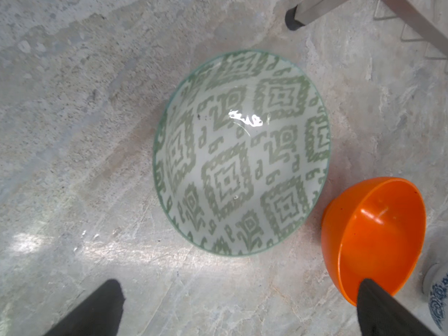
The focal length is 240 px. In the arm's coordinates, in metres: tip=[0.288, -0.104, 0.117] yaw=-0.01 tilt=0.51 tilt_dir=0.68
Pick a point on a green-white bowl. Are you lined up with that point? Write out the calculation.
Green-white bowl: at (242, 155)
Spot straight below the gripper: (198, 228)
Gap right in the image ≈ 0.050 m
Gap up in the image ≈ 0.031 m
Image right, in the arm's axes = (cos(yaw), sin(yaw)) = (cos(-0.01), sin(-0.01)) = (1.000, -0.010)
Image up, in the arm's axes = (-sin(yaw), cos(yaw)) = (0.010, 1.000)
Move = gap right × image right + gap up × image up = 0.050 × (1.000, -0.010) + 0.031 × (0.010, 1.000) = (0.050, 0.030) m
Goal = tip + move = (0.288, -0.104) + (0.050, 0.030) = (0.338, -0.074) m
Distance to move = √(0.050² + 0.030²) = 0.058 m
Lined up (within 0.02 m)? 0.058 ≥ 0.02, so no
